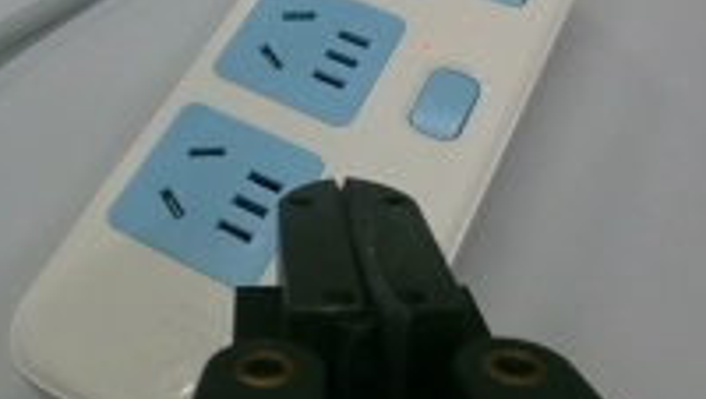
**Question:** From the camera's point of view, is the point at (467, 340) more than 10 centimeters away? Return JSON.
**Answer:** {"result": false}

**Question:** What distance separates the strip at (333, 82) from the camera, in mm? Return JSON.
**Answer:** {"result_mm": 170}

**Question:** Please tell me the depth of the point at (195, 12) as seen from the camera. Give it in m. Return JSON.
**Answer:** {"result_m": 0.216}

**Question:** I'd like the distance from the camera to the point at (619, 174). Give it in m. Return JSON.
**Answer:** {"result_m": 0.199}

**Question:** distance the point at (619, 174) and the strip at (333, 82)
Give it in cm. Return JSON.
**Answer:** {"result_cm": 7.9}

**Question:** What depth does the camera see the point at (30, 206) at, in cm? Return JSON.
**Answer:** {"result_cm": 18.4}

